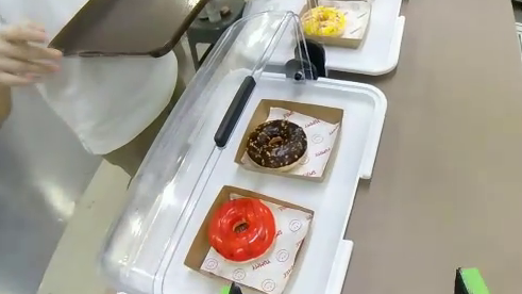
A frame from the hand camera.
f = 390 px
### In a y-up frame laid over the photo, is the y component of the offset vector from the red-glazed donut at (242,230) toward the chocolate donut at (278,145) positive or negative?
positive

### If this photo were turned upside down, which would then appear higher in it: the chocolate donut at (278,145) or the red-glazed donut at (242,230)?
the red-glazed donut

